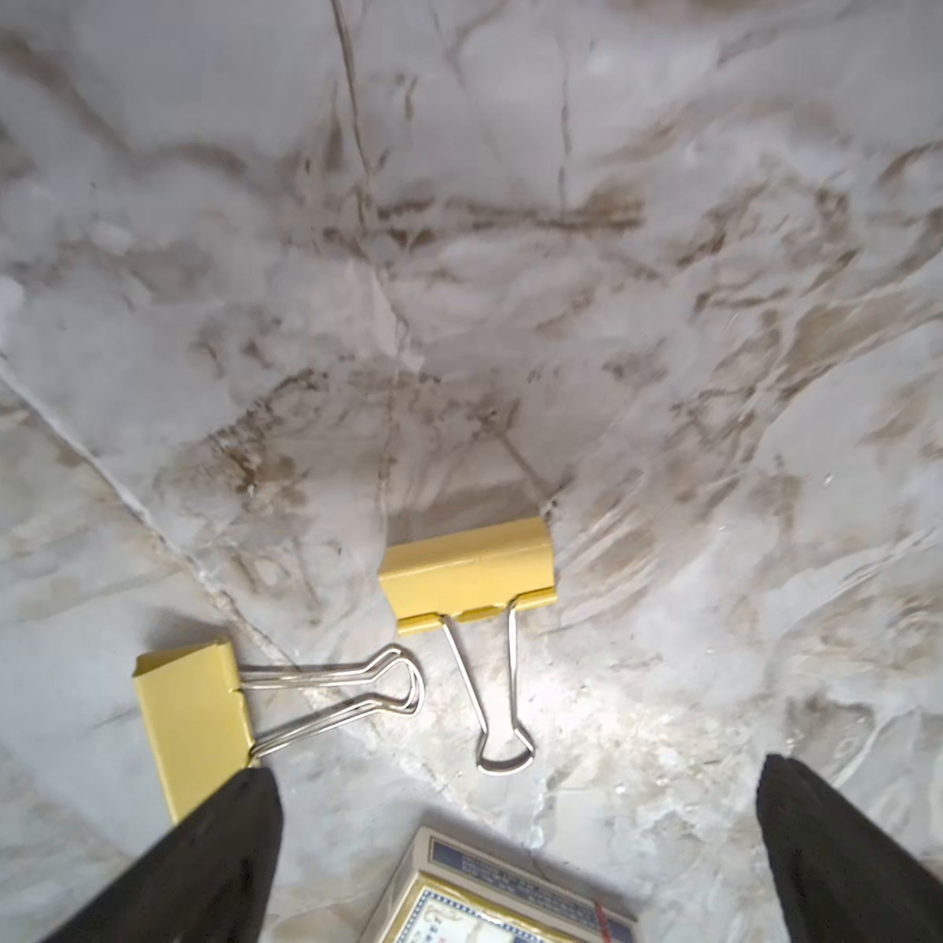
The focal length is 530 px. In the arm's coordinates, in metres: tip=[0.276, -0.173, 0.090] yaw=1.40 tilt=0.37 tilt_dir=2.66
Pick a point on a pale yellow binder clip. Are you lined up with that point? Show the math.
Pale yellow binder clip: at (474, 574)
Going straight down, the gripper lands at: (490, 624)
Offset right in the picture ≈ -0.005 m
Offset up in the picture ≈ 0.018 m
Picture right, in the arm's axes = (cos(yaw), sin(yaw)) = (cos(1.40), sin(1.40)) = (0.170, 0.985)
Picture up, in the arm's axes = (-sin(yaw), cos(yaw)) = (-0.985, 0.170)
Move = offset right · picture right + offset up · picture up = -0.005 · (0.170, 0.985) + 0.018 · (-0.985, 0.170) = (-0.019, -0.002) m
New position = tip + move = (0.276, -0.173) + (-0.019, -0.002) = (0.257, -0.175) m
Distance to move = √((-0.019)² + (-0.002)²) = 0.019 m
Lined up (within 0.02 m)? 0.019 < 0.02, so yes
